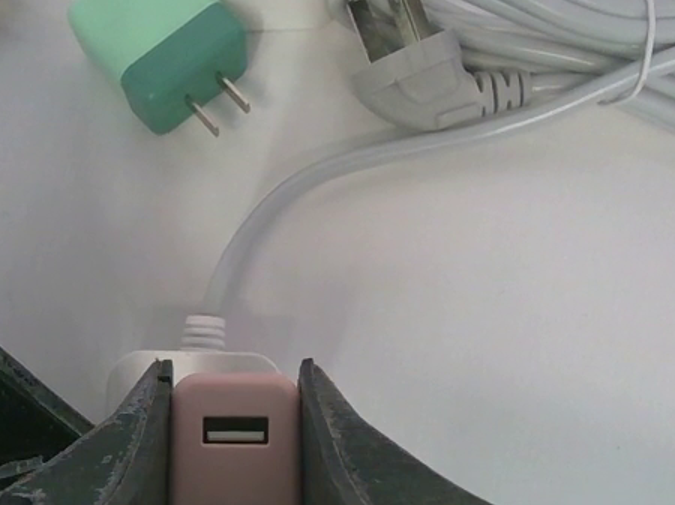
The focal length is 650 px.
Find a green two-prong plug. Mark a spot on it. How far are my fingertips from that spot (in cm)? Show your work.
Where the fingertips would meet: pixel (238, 376), depth: about 14.9 cm
Green two-prong plug: pixel (158, 32), depth: about 19.8 cm
Ahead = object depth - fingertip depth = 19.8 - 14.9 = 4.9 cm
Right of the fingertips: about -2.5 cm
Down from the fingertips: about -10.0 cm
Straight-line distance = sqrt(ahead^2 + right^2 + down^2) = sqrt(4.9^2 + (-2.5)^2 + (-10.0)^2) = 11.4 cm
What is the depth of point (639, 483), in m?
0.198
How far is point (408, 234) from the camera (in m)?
0.213
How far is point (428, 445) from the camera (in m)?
0.201
